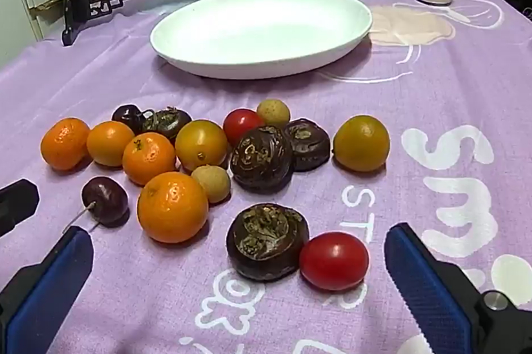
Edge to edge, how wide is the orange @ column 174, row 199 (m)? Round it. 0.04
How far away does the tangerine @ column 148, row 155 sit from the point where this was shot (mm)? 228
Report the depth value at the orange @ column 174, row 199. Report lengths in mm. 181
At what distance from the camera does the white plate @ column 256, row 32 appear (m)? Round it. 0.43
